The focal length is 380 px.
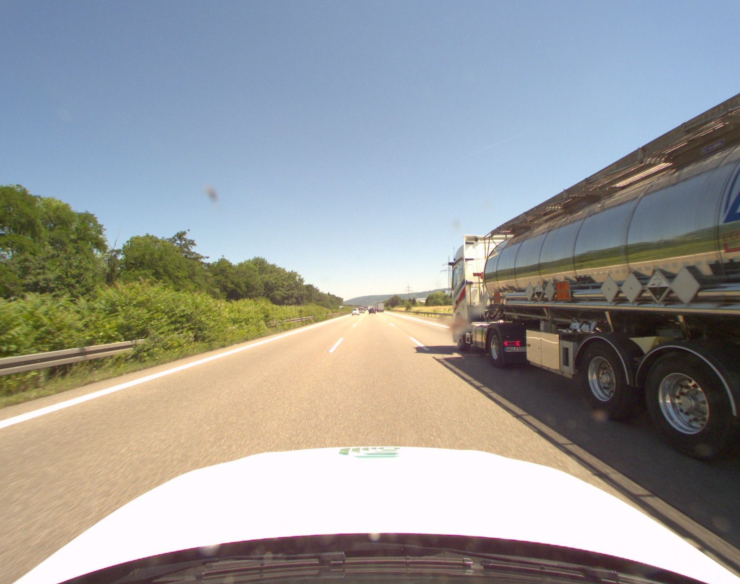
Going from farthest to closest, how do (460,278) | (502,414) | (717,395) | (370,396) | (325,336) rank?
1. (325,336)
2. (460,278)
3. (370,396)
4. (502,414)
5. (717,395)

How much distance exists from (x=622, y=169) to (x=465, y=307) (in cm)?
731

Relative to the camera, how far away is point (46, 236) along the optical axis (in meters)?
45.4

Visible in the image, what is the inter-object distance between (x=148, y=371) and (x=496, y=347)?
8.93 m

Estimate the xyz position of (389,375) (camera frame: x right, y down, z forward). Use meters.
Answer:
(0.44, 1.91, 8.59)

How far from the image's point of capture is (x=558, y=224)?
283 inches

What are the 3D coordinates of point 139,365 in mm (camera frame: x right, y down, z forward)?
(-6141, 1943, 9911)

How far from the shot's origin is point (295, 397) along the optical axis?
651cm

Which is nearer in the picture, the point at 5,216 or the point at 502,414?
the point at 502,414

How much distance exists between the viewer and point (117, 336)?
390 inches

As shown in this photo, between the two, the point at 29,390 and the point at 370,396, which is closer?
the point at 370,396

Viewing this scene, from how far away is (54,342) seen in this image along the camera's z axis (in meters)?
8.54

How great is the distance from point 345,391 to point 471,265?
6460 millimetres

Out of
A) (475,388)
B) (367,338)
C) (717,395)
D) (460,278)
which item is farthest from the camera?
(367,338)

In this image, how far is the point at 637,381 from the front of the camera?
4.47 metres

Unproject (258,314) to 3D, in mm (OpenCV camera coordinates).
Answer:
(-6375, 1271, 21436)

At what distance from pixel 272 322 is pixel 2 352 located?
17.3 meters

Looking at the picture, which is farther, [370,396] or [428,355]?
[428,355]

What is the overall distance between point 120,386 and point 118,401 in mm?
1403

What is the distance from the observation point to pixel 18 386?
6.87m

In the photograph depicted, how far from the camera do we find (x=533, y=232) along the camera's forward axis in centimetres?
916

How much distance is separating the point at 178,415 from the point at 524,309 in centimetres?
790

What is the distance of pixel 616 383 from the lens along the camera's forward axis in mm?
4842
